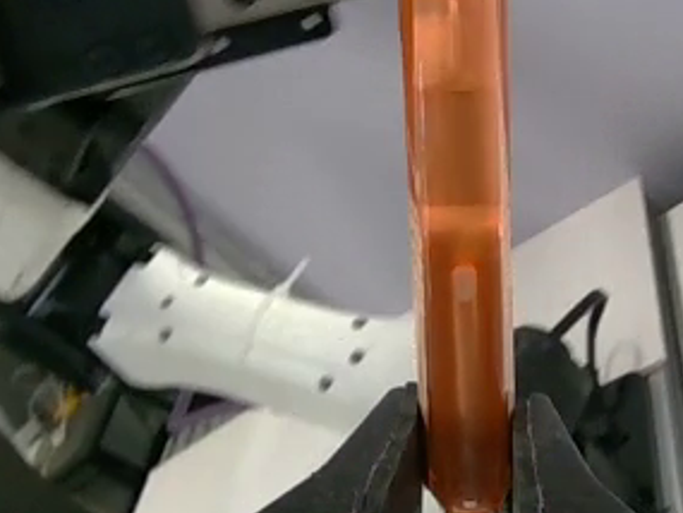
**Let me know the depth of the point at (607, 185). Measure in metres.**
0.71 m

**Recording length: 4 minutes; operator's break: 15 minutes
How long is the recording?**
The recording is 4 minutes long.

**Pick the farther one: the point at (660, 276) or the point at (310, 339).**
The point at (660, 276)

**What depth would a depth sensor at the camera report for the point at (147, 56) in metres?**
0.18 m

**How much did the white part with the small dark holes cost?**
Can't tell from the photo

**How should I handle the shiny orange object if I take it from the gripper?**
Support it before opening the gripper

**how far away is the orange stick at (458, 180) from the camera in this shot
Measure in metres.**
0.12 m

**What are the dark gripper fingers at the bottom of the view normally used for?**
Gripping and holding objects

